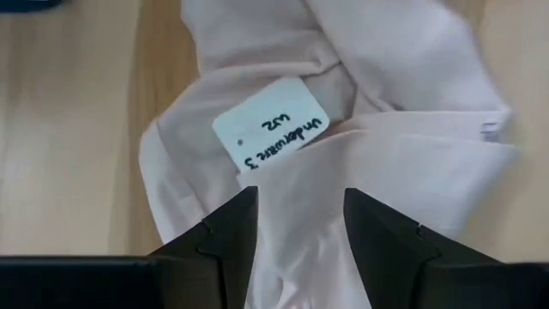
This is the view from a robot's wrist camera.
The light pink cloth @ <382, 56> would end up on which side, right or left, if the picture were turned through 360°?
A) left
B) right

B) right

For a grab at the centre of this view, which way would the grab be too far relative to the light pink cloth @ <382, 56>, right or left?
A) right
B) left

B) left

